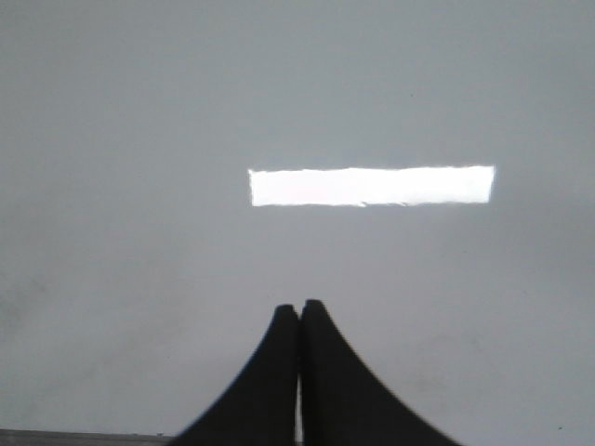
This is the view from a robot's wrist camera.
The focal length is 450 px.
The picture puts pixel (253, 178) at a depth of 0.310 m.
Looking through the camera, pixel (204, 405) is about 0.256 m away.
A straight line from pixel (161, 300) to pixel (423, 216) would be 0.173 m long.
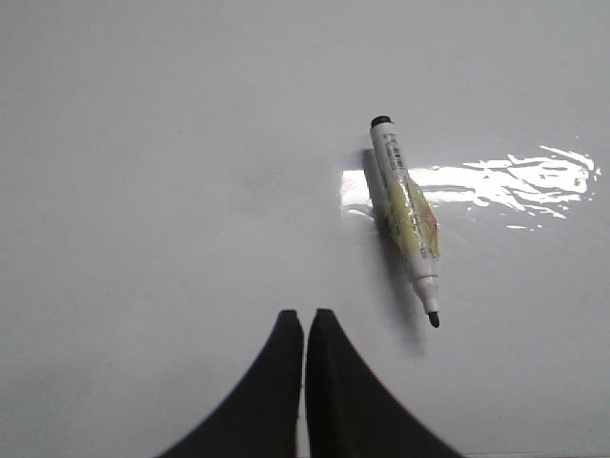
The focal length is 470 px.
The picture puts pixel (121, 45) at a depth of 0.352 m.
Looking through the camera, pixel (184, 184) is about 0.303 m away.
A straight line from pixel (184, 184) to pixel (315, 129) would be 0.096 m long.
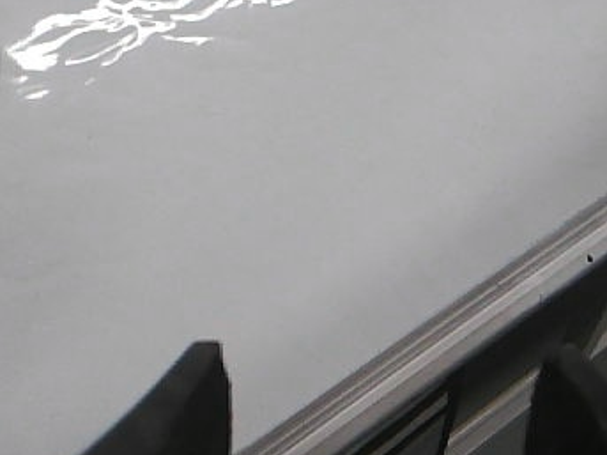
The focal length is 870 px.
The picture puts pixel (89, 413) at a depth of 0.245 m.
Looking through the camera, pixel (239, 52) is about 0.236 m away.
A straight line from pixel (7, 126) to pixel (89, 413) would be 0.080 m long.
